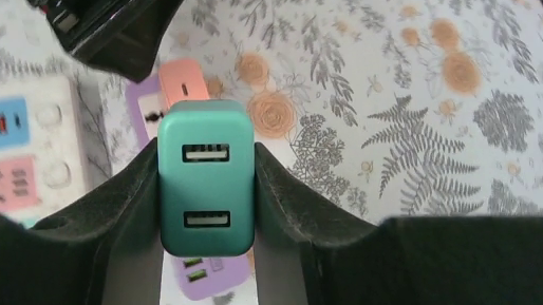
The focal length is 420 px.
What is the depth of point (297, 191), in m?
0.096
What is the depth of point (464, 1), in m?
0.417
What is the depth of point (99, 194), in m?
0.093
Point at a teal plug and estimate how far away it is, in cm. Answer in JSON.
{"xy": [206, 137], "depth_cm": 10.9}
